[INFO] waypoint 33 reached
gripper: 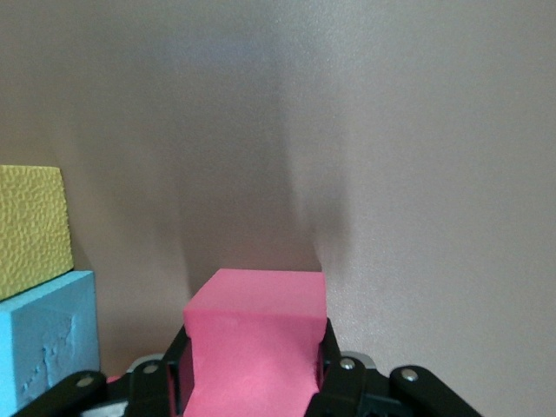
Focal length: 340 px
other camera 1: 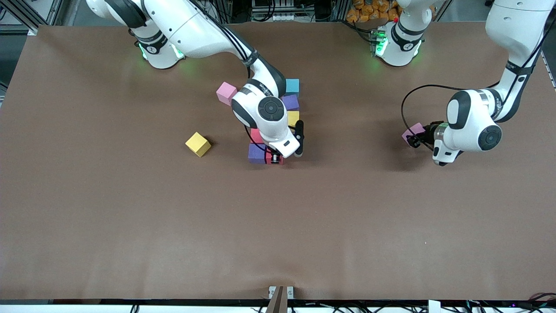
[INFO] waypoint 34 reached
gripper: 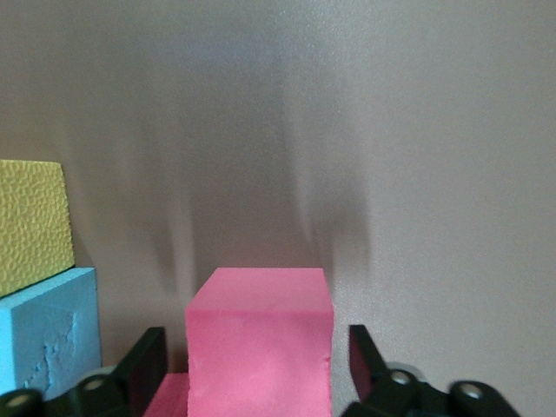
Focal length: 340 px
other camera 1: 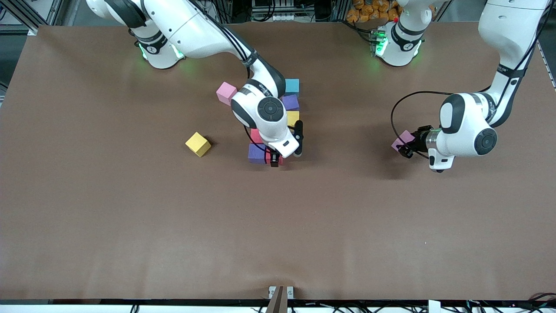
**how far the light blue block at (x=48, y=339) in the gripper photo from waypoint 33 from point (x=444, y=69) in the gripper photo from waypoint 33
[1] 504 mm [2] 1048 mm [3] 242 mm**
3

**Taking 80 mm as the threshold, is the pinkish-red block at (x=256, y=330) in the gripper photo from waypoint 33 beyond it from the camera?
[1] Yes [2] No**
1

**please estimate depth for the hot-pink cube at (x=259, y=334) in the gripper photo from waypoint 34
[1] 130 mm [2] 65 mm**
1

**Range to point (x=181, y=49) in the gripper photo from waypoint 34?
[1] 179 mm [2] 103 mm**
1

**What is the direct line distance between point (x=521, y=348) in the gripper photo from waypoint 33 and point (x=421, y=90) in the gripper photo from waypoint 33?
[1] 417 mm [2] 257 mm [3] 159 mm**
3

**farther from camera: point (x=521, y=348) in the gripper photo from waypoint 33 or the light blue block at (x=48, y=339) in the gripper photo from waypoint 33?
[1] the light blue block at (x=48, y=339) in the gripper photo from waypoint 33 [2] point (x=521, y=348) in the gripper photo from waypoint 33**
2

